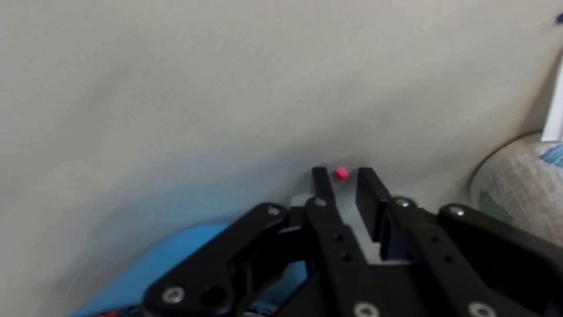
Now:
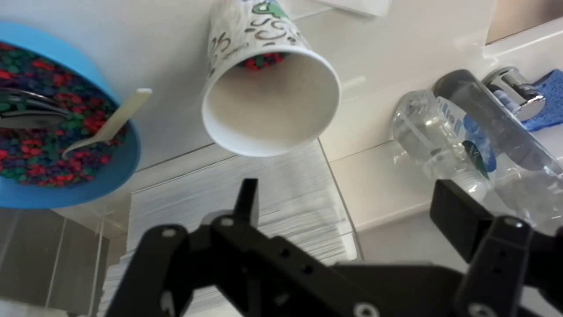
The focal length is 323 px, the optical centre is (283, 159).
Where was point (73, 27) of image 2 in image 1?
hidden
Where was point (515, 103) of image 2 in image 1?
out of view
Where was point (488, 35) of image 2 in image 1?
out of view
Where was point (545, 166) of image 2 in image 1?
out of view
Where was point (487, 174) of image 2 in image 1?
out of view
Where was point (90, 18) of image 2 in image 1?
hidden
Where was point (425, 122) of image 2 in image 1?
out of view
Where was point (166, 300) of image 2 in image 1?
on the gripper
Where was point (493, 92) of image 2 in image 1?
out of view
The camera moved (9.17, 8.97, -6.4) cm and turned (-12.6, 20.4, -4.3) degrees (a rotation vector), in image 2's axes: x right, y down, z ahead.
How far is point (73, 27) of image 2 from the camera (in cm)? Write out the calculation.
Same point in image 1: hidden, so can't triangulate
Depth by eye ≈ 24.4 cm
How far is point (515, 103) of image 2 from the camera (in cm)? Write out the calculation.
Same point in image 1: out of view, so can't triangulate
Depth by eye ≈ 36.6 cm
